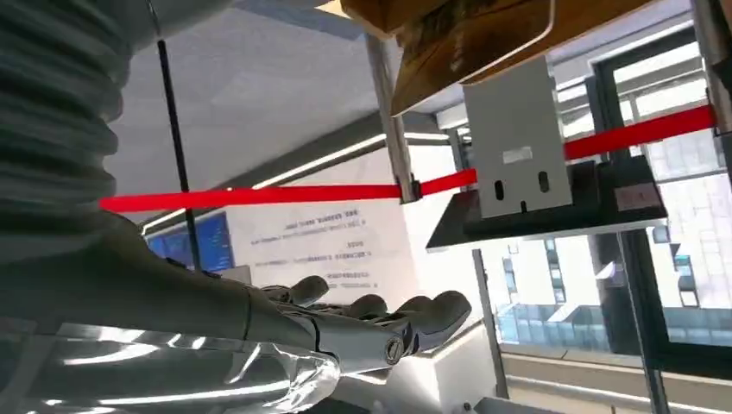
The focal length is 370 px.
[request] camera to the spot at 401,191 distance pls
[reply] It's 4.4 feet away.
